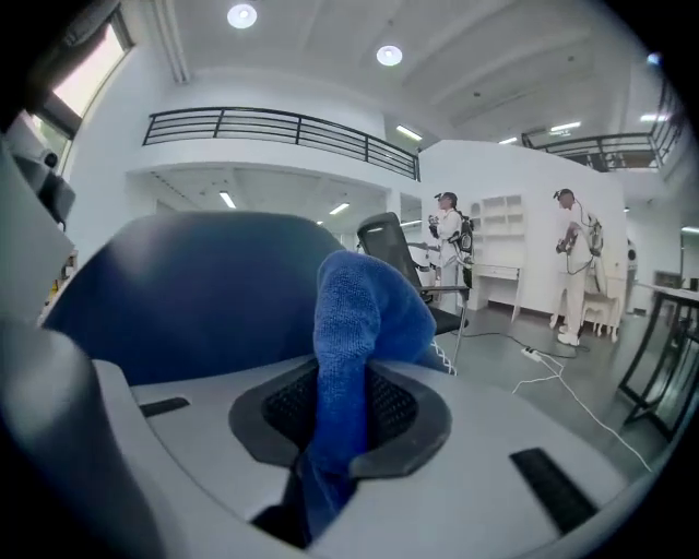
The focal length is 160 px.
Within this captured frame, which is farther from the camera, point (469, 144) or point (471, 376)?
point (469, 144)

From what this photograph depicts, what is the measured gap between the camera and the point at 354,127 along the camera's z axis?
10.242 ft

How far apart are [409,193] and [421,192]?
455 mm

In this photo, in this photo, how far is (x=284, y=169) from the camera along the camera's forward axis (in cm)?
252.1

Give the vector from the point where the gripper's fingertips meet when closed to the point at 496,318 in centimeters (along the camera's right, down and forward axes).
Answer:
(214.9, 55.9, 180.3)

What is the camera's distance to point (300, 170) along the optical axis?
2.628 m

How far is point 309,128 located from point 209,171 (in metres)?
2.287

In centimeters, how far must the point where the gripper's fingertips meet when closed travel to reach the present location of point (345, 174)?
347.0

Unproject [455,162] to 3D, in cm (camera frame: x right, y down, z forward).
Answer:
(231.6, -248.4, 280.8)

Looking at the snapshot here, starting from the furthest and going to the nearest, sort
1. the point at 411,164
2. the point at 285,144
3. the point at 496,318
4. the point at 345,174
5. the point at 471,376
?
the point at 411,164
the point at 345,174
the point at 285,144
the point at 496,318
the point at 471,376

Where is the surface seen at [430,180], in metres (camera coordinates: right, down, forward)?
(1.986, -2.334, 3.474)

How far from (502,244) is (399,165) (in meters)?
3.104

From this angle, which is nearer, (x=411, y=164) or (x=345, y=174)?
(x=345, y=174)

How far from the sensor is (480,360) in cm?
105.7

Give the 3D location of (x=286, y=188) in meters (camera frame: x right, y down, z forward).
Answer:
(-1.585, -2.233, 3.769)

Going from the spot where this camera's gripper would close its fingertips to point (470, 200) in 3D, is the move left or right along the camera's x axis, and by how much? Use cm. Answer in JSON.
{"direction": "right", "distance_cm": 238.5}

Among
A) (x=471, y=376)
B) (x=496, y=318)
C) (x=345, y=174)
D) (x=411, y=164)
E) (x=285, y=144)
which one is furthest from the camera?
(x=411, y=164)

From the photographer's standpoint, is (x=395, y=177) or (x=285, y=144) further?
(x=395, y=177)

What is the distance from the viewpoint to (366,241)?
96.2 centimetres

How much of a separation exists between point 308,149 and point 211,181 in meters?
2.486

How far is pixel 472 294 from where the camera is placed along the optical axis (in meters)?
2.419

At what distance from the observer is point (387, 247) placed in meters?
0.760

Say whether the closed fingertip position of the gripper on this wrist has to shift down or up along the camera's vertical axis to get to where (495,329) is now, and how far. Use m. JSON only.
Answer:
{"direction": "down", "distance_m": 0.595}

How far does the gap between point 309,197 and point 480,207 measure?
13.583 ft

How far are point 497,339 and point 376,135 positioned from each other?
15.647 ft

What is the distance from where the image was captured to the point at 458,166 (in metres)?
2.781

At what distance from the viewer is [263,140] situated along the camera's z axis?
228.5cm
